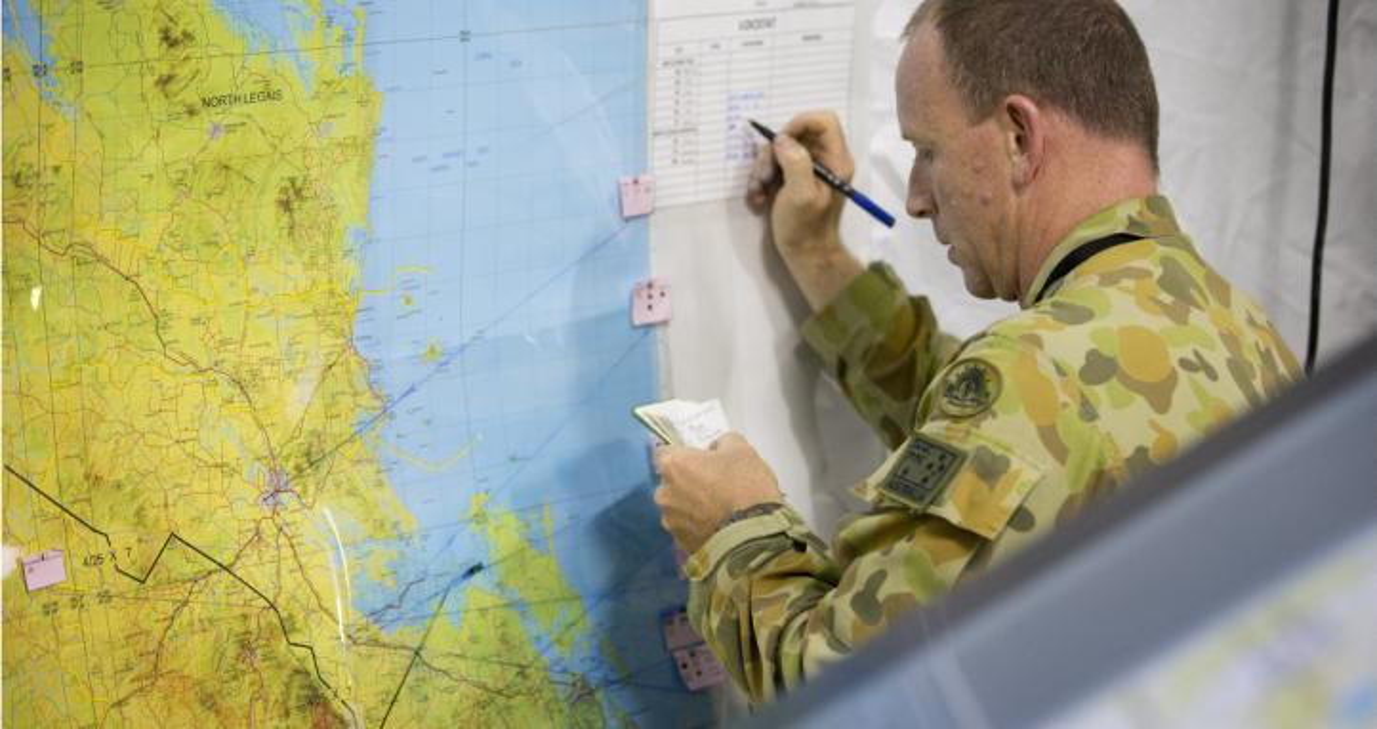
In camera coordinates, the blue pen has a depth of 1.9 meters.
The estimated distance from the sleeve cuff near (740, 539) to the lanyard near (1084, 258) is 0.3 meters.
Along the camera's viewing axis, the notepad is 1.8 meters out.
